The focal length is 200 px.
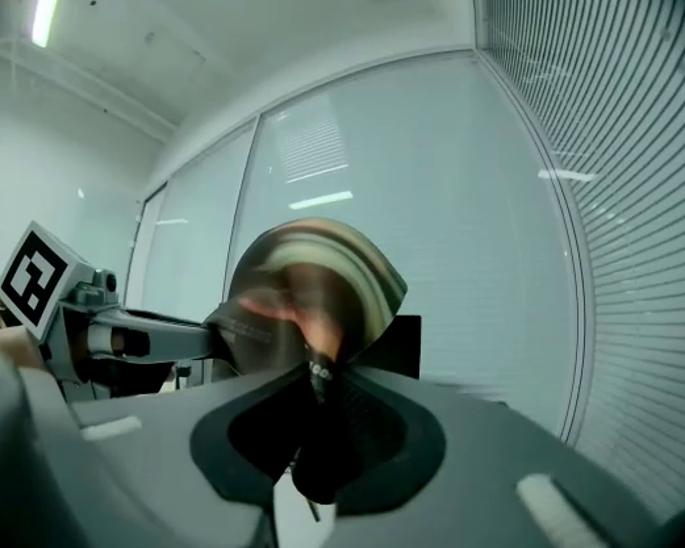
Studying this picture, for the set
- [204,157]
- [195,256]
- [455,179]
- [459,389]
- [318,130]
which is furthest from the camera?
[204,157]

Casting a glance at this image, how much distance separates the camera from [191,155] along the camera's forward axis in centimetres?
129.0

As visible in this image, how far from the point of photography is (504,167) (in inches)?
18.20

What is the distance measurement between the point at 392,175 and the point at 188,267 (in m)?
1.145

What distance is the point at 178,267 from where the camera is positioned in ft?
3.360

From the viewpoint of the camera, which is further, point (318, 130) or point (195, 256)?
point (195, 256)

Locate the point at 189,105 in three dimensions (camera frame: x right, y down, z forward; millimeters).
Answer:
(-1930, -2178, 1656)

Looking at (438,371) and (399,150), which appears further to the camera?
(399,150)

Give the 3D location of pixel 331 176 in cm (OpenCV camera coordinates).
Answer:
(-3.6, -35.7, 68.4)

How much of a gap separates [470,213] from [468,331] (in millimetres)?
315

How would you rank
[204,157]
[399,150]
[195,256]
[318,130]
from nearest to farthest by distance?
[399,150], [318,130], [195,256], [204,157]

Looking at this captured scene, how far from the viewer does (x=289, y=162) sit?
78.6 cm

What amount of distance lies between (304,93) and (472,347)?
4.484 feet

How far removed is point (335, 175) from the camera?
678 millimetres

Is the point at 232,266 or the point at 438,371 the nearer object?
the point at 438,371

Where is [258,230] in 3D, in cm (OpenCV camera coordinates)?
(-35.2, -18.3, 78.1)

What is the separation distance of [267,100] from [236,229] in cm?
94.1

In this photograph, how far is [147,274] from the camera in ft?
4.161

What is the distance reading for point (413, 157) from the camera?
57.8cm

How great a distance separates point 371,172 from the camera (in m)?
0.625

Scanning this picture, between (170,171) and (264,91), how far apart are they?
1.313 m

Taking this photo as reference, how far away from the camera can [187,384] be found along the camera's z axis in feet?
2.055

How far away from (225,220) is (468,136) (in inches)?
42.64
